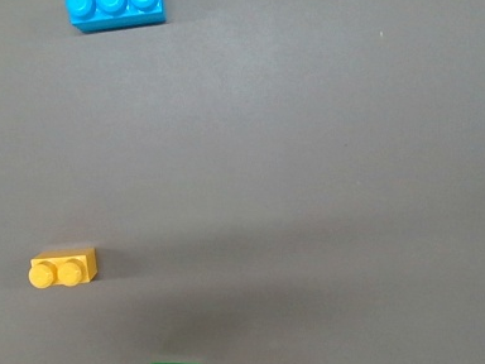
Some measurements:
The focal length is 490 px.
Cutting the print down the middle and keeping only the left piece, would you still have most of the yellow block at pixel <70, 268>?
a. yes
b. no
a. yes
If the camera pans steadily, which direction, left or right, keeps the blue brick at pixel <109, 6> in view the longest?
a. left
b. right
a. left
